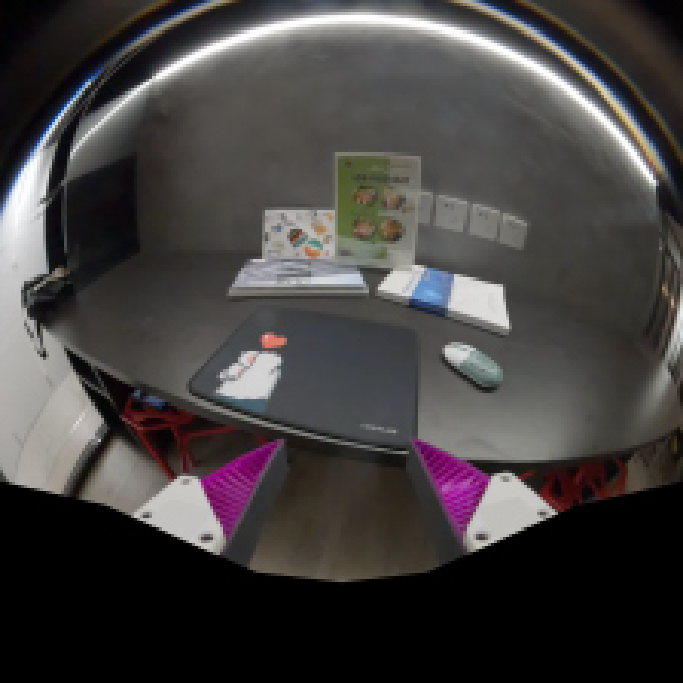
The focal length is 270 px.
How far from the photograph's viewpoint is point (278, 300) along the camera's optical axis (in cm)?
67.0

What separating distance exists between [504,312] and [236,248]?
101.1 cm

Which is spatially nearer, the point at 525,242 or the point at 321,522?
the point at 525,242

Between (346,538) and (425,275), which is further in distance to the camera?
(346,538)

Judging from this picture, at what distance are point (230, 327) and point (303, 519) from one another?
3.506 ft

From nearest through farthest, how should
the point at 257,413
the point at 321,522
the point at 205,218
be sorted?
1. the point at 257,413
2. the point at 205,218
3. the point at 321,522

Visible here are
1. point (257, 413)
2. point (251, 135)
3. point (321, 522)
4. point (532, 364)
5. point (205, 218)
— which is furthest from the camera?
point (321, 522)

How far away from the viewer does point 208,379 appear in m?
0.40

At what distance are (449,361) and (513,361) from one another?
190 mm

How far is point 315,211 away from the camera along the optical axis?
2.635 feet

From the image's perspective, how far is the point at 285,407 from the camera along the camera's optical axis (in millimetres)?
370

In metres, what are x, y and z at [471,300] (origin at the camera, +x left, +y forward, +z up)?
(-0.365, 0.687, 0.114)

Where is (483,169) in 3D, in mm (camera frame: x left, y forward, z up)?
(-476, 660, 578)

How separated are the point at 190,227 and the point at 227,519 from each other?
1251mm

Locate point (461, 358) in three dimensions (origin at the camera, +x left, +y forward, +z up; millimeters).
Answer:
(-219, 453, -32)

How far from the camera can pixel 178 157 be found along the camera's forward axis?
2.593 ft

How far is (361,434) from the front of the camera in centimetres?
34.0

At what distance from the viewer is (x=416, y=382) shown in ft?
1.41

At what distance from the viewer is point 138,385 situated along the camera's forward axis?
38.9 cm

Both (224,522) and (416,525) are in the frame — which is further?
(416,525)

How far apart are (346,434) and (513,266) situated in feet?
2.91

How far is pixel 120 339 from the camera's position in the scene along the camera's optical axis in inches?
18.44

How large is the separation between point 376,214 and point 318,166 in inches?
11.03
